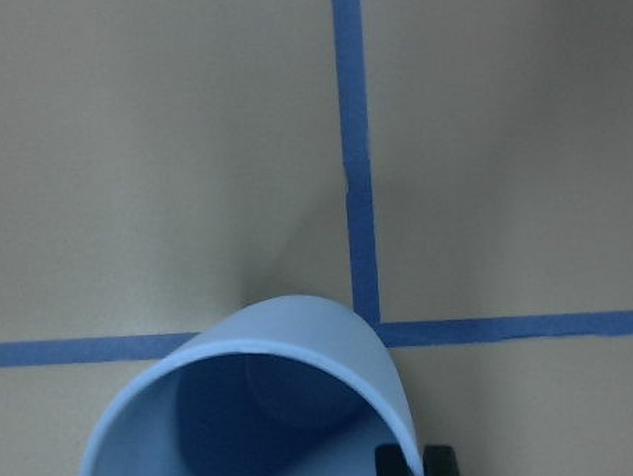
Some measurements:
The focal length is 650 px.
Input: Estimate the real-world distance between the spot at pixel (6, 214) and the spot at pixel (142, 52). Reply in plain English.
Output: I'd say 8.0 cm.
Input: Depth to the spot at pixel (437, 136), please. Reply in plain English.
Output: 23.2 cm from the camera.
Input: Along the viewing direction, how far away is the spot at pixel (616, 359)? Reply in plain English.
Output: Approximately 23.6 cm.
Input: How far is the spot at pixel (572, 412) from me, looking through this camera? Reply in plain English.
Output: About 24.1 cm from the camera.
